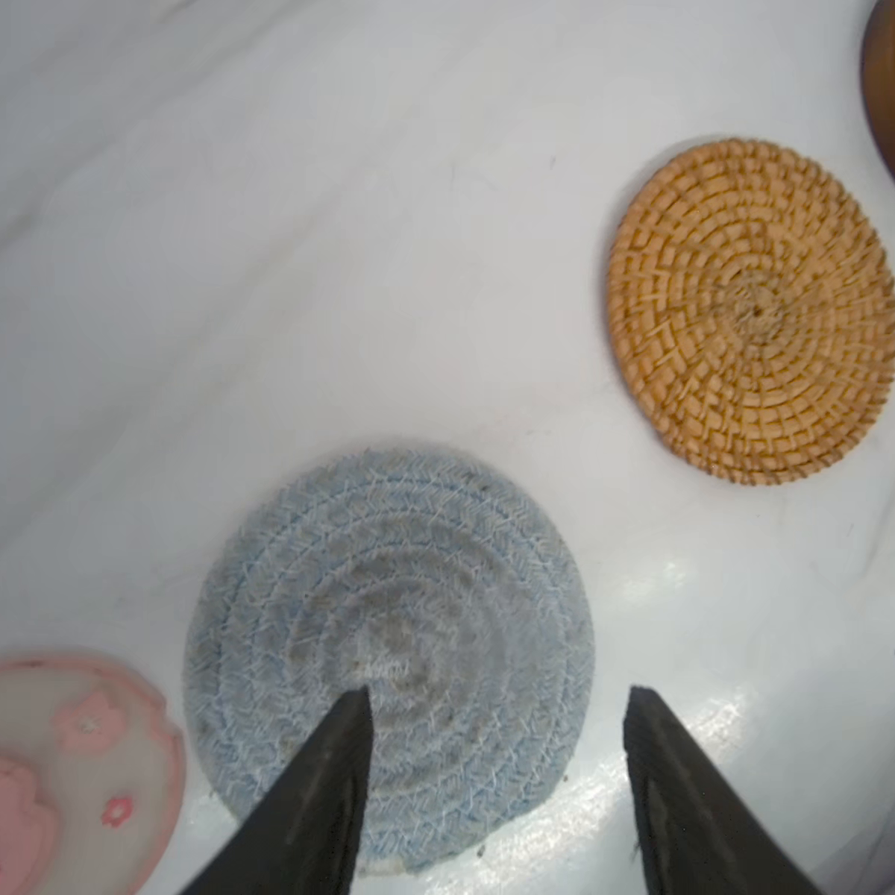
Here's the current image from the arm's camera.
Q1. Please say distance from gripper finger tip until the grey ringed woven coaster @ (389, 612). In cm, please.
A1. Approximately 5.0 cm.

